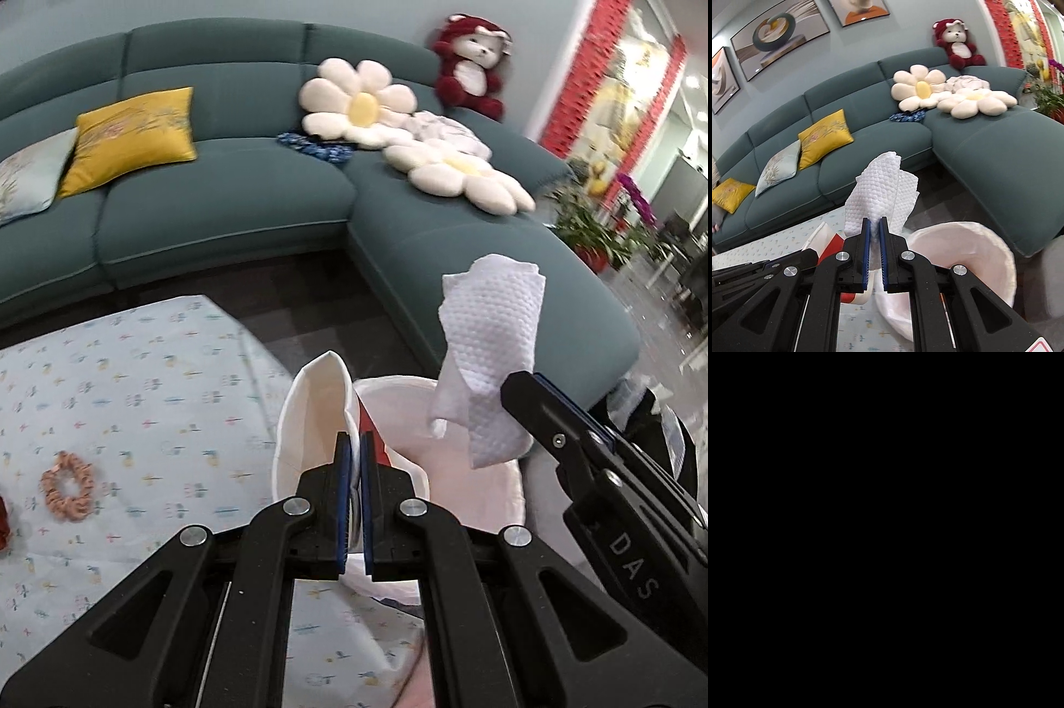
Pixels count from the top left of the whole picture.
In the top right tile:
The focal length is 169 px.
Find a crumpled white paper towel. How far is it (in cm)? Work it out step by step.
Location: (882, 184)
Edges: (850, 194), (905, 222)
Size in pixels = √((905 − 850)² + (222 − 194)²) = 62 px
Actual size ≈ 5.2 cm
Distance from the camera = focal length × actual size ÷ size in pixels = 169 × 5.2 ÷ 62 = 14.2 cm
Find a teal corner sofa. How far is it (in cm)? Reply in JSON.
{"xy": [1009, 167], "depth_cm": 42.2}
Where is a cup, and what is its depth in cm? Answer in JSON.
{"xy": [820, 238], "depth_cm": 15.8}
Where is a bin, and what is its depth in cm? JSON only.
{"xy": [969, 252], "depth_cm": 32.7}
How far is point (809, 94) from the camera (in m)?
1.250
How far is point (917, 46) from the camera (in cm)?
122.2
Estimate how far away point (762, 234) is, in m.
0.993
